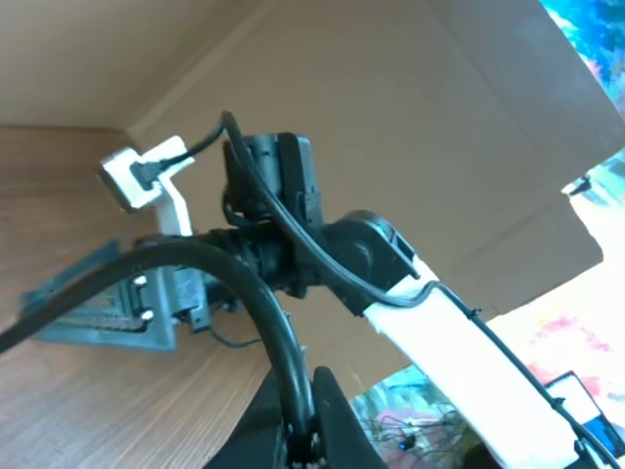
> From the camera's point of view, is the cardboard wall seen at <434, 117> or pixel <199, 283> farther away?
the cardboard wall seen at <434, 117>
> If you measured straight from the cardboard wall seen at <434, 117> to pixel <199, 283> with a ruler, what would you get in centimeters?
66.2 centimetres
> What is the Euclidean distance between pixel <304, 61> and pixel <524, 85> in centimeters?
40.9 centimetres
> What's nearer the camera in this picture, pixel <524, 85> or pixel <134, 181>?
pixel <134, 181>
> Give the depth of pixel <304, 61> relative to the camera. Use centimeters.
83.9 centimetres
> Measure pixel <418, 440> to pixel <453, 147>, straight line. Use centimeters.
215.6 centimetres
